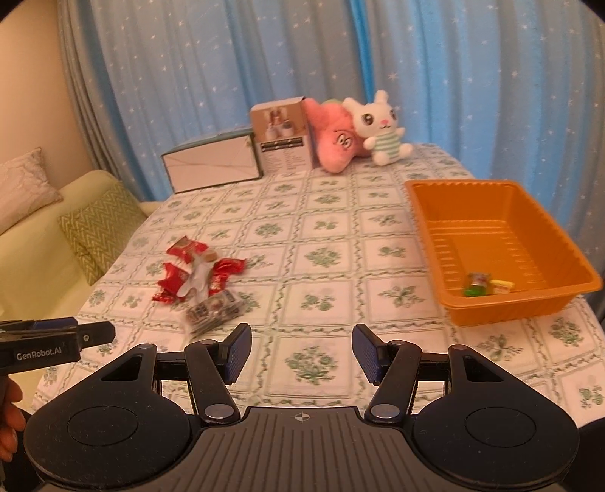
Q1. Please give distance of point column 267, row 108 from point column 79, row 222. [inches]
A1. ~40.3 inches

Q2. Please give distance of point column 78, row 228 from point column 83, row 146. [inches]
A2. ~26.6 inches

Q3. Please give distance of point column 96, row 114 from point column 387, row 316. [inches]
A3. ~65.9 inches

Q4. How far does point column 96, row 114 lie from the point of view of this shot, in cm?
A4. ~108.1 centimeters

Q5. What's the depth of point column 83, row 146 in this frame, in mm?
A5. ~1240 millimeters

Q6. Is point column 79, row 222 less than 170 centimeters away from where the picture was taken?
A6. Yep

